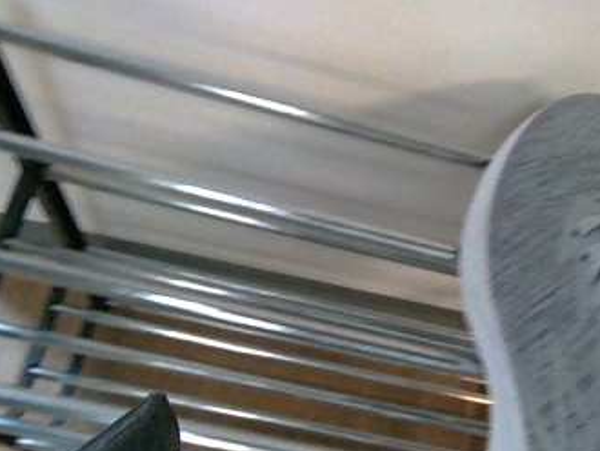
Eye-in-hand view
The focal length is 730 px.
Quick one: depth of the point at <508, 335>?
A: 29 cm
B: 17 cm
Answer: A
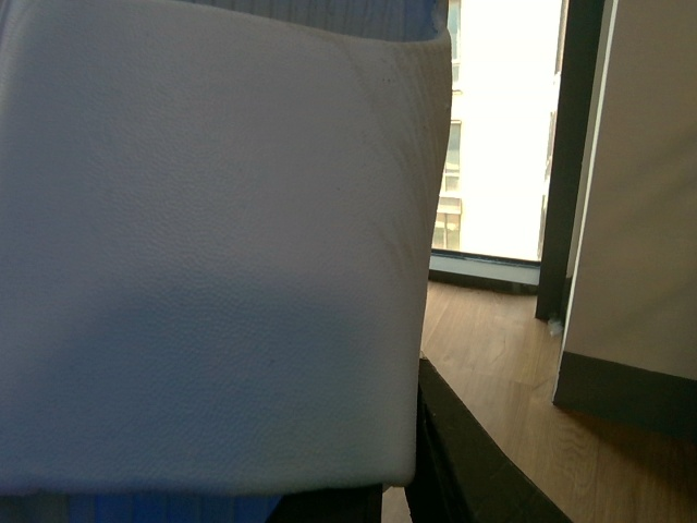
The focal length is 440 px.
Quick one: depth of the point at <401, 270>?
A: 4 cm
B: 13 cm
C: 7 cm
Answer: C
